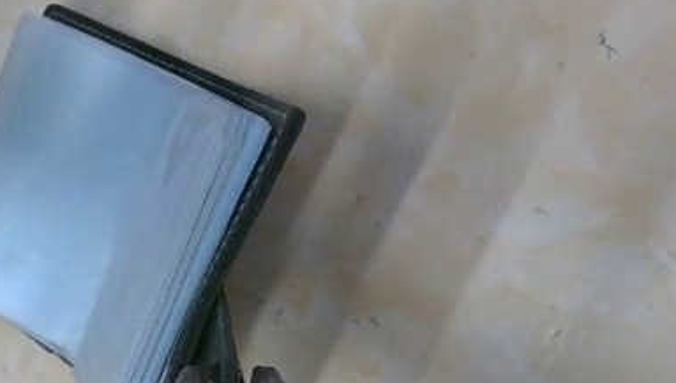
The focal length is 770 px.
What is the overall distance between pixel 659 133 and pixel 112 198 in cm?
14.7

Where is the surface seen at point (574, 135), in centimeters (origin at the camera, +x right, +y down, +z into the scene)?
(5.4, -1.3, 18.6)

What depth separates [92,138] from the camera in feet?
0.76

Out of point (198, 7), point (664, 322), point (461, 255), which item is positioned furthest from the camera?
point (198, 7)

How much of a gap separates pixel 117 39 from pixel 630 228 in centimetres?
16.4

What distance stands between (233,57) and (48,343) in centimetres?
10.6

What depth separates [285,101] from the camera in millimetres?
220

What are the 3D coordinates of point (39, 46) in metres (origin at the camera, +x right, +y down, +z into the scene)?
(-0.093, -0.045, 0.235)

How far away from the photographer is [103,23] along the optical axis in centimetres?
25.3

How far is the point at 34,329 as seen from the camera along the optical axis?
231 mm

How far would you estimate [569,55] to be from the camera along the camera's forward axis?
190 mm

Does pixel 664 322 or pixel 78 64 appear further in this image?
pixel 78 64

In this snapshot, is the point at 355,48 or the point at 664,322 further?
the point at 355,48

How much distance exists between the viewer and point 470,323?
0.619ft

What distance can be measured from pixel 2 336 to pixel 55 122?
81 millimetres

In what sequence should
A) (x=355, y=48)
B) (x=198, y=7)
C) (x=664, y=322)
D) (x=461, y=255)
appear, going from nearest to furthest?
(x=664, y=322)
(x=461, y=255)
(x=355, y=48)
(x=198, y=7)

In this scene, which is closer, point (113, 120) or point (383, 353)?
point (383, 353)

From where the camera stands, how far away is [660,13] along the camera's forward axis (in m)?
0.18

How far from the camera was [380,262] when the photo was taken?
0.659ft

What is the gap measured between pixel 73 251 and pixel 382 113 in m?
0.10

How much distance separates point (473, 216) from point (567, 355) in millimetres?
40

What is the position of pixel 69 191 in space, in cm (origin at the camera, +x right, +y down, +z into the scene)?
(-8.3, 0.0, 23.1)

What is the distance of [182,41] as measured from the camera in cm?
23.8
